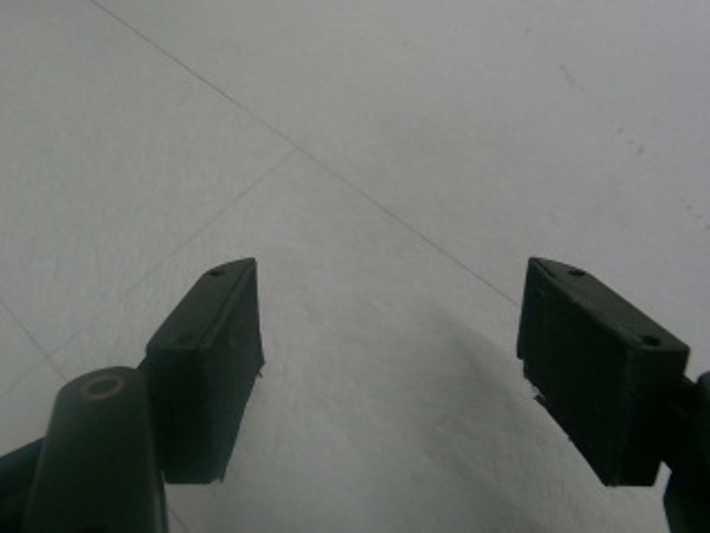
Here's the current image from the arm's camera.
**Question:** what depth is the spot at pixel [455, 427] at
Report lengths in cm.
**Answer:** 11.8

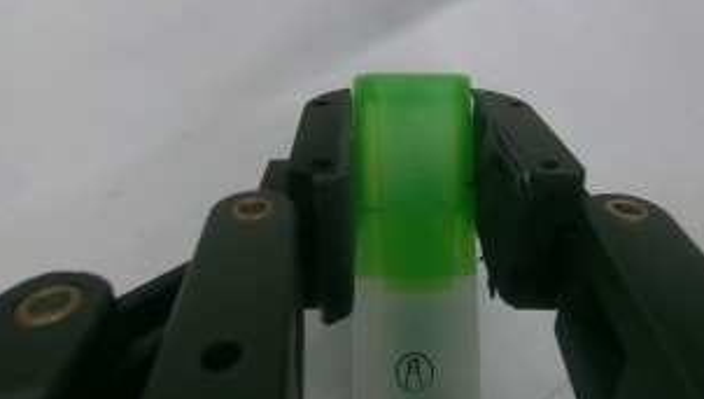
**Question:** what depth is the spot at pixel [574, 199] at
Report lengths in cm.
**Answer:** 7.9

